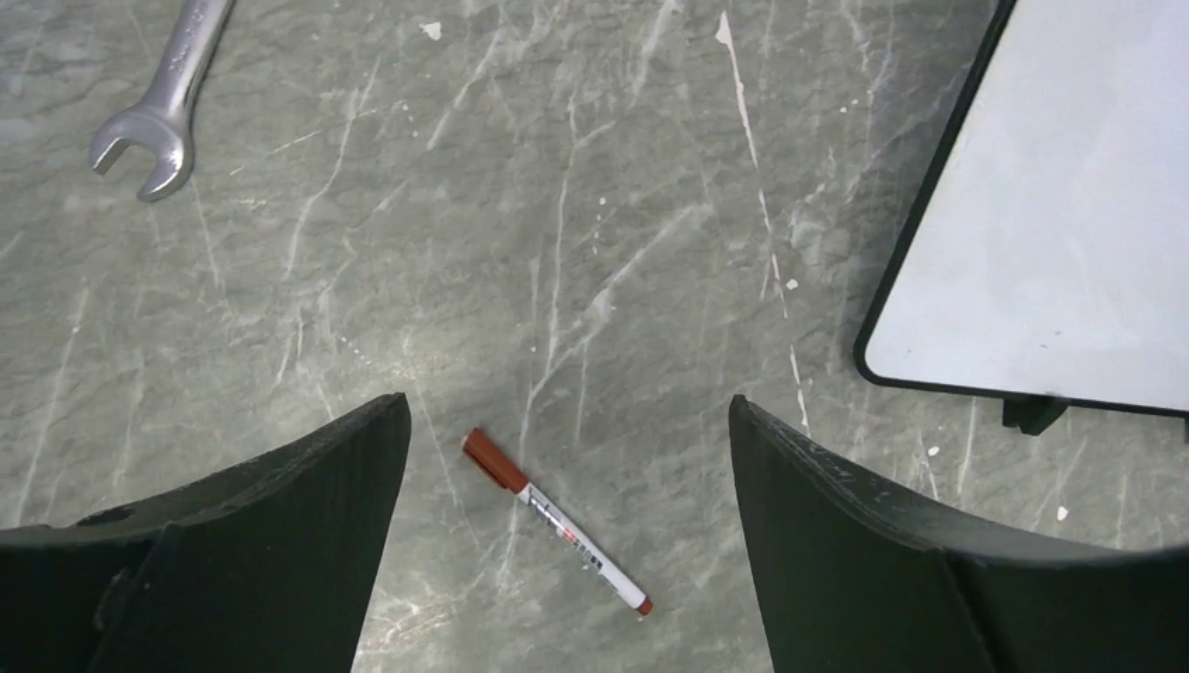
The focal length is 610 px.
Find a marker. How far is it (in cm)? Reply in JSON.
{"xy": [481, 447], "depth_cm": 32.6}
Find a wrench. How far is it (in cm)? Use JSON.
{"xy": [150, 125], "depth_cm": 30.9}
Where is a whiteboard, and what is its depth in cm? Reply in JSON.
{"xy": [1034, 297], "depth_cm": 33.6}
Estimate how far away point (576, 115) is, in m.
0.356
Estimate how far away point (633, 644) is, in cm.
34.2
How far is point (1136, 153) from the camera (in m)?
0.299
